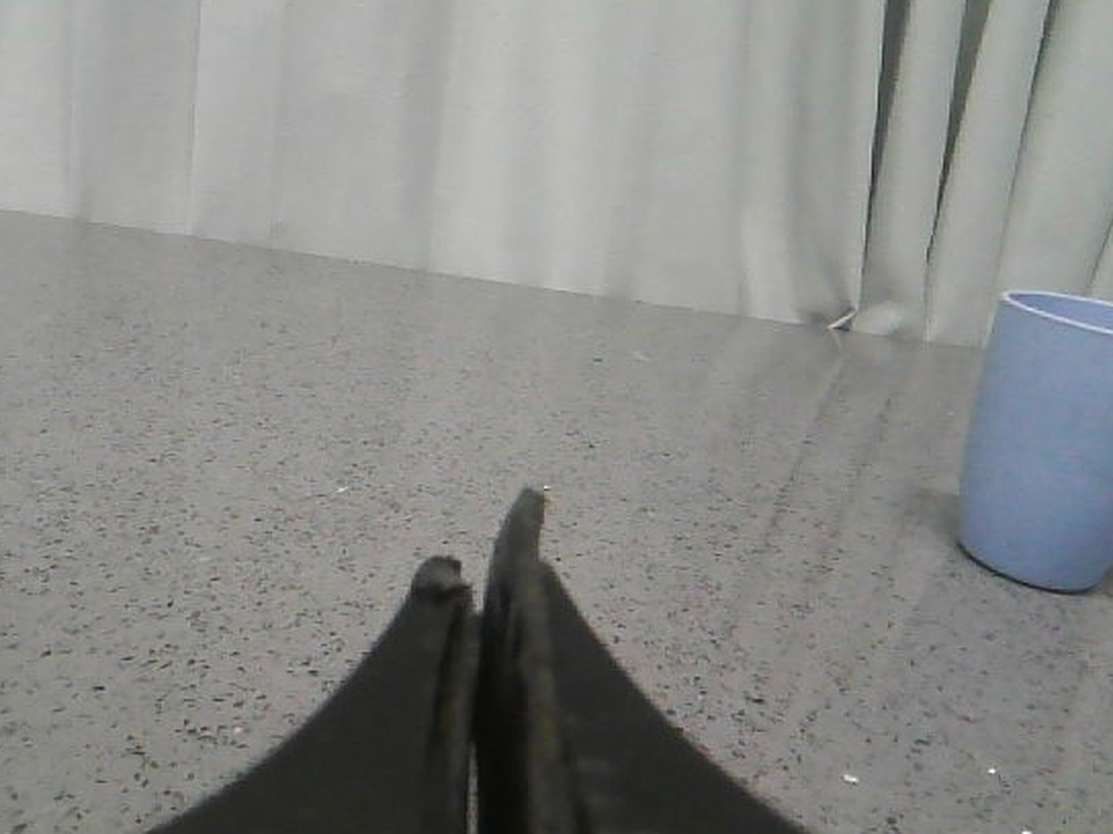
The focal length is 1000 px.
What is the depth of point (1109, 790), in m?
0.28
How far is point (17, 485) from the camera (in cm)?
35.6
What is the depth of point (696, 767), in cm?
7.5
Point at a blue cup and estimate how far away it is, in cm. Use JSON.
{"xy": [1056, 456], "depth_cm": 37.3}
